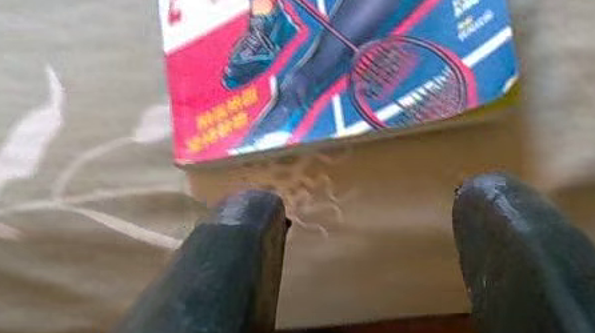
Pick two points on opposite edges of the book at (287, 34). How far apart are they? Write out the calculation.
Real size ≈ 14.8 cm
Endpoints: (165, 48), (507, 11)
Size in pixels = √((507 - 165)² + (48 - 11)²) = 344 px
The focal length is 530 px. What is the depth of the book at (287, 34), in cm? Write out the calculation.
Distance from the camera = focal length · real size / size in pixels = 530 · 14.8 / 344 = 22.8 cm
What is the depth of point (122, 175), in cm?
23.0
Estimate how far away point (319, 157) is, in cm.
22.5
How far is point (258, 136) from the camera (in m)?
0.224
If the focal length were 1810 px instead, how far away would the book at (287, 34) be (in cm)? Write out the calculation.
Distance from the camera = focal length · real size / size in pixels = 1810 · 14.8 / 344 = 77.9 cm
